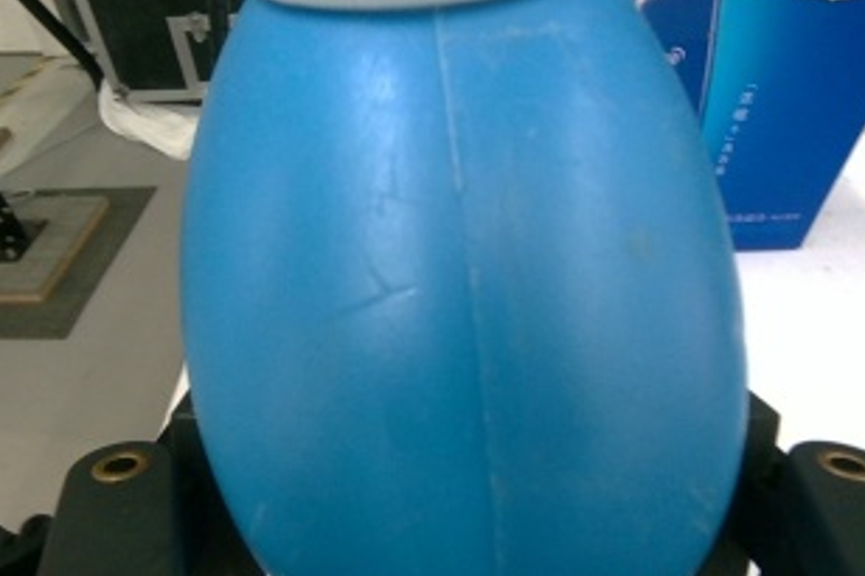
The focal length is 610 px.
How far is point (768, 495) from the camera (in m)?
0.076
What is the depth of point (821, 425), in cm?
29.8
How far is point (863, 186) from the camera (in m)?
0.439
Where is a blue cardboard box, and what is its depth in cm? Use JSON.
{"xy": [787, 51], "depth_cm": 30.3}
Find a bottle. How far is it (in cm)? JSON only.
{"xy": [461, 299], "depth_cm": 5.4}
